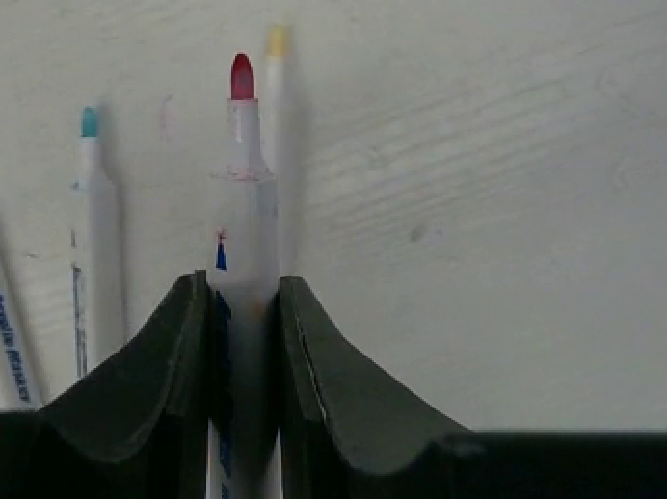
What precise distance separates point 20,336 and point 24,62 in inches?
2.95

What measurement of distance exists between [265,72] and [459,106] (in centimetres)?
5.2

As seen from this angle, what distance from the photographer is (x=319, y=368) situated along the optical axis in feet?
0.330

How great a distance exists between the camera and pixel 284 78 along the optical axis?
0.193m

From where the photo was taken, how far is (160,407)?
3.40 inches

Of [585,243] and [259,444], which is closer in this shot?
[259,444]

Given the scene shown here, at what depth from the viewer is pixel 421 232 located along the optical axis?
208 millimetres

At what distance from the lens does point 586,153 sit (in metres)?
0.207

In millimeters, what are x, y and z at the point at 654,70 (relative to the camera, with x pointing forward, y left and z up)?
(202, -83, 47)

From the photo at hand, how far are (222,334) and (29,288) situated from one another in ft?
0.323

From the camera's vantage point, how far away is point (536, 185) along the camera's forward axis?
0.208 meters

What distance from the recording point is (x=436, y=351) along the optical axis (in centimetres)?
21.8

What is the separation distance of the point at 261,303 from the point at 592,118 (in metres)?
0.118

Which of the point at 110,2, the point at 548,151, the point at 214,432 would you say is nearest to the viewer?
the point at 214,432

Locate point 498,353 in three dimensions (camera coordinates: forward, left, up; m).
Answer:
(0.220, -0.045, -0.028)

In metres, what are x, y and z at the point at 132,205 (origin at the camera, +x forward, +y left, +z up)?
(0.199, 0.054, 0.012)

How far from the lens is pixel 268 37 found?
0.190m

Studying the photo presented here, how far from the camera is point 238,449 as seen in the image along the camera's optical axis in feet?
0.424

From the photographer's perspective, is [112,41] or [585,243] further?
[585,243]

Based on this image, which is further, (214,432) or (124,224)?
(124,224)

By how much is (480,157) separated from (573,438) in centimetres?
17.3

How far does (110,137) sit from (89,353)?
60mm

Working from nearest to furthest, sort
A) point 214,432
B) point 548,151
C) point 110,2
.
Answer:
point 214,432 → point 110,2 → point 548,151
